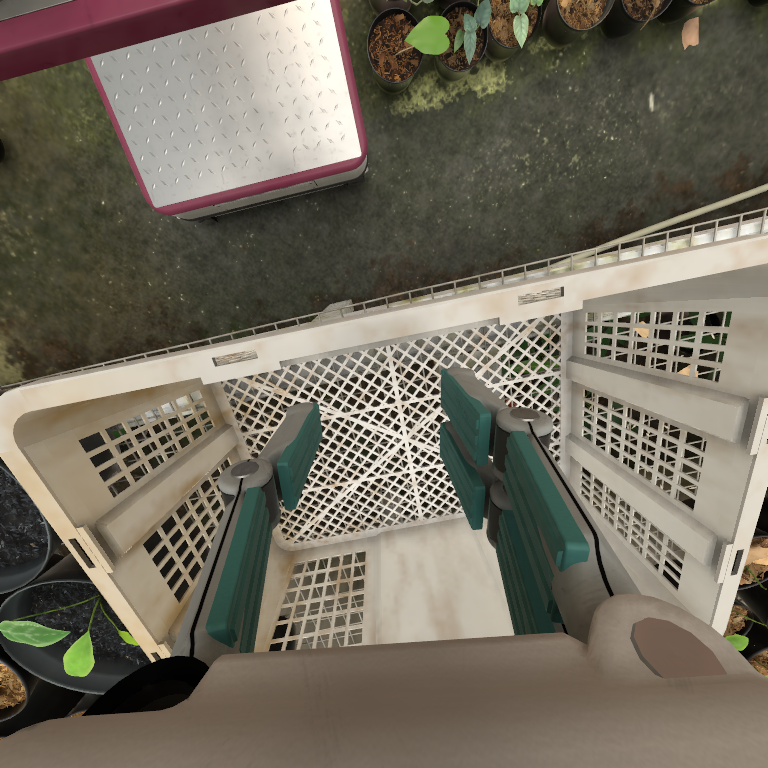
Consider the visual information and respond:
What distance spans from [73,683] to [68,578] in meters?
0.180

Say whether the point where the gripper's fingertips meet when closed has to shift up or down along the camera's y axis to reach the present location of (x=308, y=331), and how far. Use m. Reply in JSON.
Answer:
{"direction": "up", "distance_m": 0.050}

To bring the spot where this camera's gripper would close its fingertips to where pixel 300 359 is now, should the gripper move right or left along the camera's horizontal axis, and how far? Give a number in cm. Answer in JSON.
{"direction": "left", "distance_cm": 5.0}

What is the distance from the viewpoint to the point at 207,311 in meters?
1.054

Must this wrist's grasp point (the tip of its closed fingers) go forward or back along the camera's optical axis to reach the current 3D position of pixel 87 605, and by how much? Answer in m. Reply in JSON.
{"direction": "forward", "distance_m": 0.233}

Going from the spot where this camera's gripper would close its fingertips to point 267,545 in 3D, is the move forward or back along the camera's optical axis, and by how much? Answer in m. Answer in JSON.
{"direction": "back", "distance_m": 0.045}

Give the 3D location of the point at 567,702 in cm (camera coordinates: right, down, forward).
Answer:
(1.7, 2.9, 2.9)

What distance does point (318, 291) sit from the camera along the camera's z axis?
3.433 feet

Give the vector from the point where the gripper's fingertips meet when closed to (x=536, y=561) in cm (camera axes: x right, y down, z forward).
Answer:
(3.0, 1.3, -6.8)

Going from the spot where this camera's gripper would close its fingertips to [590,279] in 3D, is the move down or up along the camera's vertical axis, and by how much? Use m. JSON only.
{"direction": "up", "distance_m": 0.078}

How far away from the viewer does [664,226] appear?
100.1cm

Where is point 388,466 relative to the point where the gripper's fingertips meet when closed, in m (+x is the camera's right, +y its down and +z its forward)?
(0.019, 0.319, 1.168)

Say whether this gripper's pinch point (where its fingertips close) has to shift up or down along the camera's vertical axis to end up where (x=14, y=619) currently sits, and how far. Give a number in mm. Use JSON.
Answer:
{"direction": "down", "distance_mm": 221}

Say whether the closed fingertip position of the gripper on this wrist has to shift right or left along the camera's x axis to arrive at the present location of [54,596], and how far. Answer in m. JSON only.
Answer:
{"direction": "left", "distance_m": 0.374}

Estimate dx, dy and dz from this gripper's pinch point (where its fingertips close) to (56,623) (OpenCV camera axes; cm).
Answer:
(-38.1, 25.8, 23.8)

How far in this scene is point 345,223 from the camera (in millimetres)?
979

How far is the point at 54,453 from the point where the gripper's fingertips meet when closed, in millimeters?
235

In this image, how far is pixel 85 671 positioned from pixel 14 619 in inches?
3.54

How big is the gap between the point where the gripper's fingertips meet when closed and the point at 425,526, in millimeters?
375

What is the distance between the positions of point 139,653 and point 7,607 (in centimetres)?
15.1
